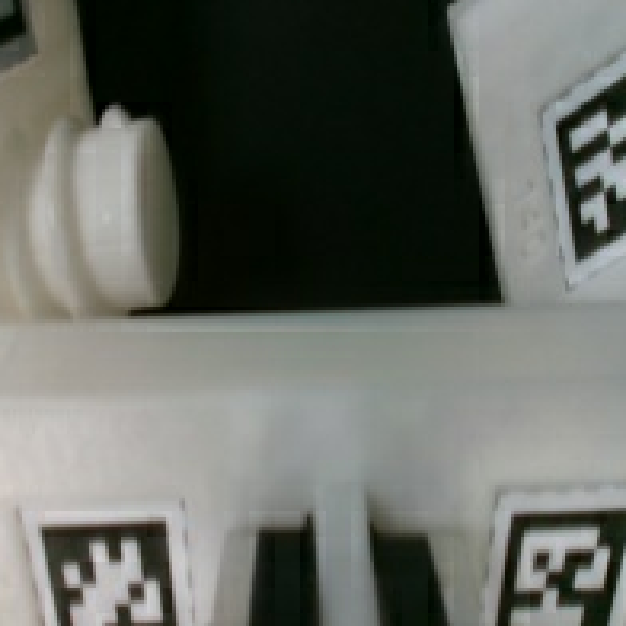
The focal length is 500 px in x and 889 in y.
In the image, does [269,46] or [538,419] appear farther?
[269,46]

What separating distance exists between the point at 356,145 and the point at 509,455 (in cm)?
6.1

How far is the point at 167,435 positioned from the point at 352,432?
0.084ft

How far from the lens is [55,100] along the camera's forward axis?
0.105 m

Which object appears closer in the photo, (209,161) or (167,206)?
(167,206)

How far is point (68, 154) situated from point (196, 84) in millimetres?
38

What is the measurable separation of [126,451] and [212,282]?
2.45 inches

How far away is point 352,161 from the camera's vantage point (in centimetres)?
12.1

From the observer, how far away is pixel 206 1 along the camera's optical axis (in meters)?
0.114

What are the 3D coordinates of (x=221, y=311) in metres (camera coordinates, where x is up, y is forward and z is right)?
(0.000, 0.132, -0.024)

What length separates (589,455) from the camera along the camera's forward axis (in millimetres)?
73

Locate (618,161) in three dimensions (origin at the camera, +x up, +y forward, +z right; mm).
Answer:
(18, 105, 63)

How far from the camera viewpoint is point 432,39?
0.114 m

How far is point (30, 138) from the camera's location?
0.093 m

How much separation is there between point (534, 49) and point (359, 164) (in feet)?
0.130

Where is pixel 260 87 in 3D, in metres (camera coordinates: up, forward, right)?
(0.030, 0.118, -0.012)

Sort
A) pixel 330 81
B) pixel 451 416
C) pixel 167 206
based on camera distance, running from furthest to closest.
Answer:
pixel 330 81 → pixel 167 206 → pixel 451 416

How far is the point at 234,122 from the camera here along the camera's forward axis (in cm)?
12.0

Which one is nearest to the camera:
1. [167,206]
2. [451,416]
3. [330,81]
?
[451,416]

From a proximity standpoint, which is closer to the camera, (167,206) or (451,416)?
(451,416)

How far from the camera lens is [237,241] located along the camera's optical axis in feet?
0.416

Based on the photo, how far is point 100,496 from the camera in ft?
0.235

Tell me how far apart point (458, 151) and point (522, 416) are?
57mm
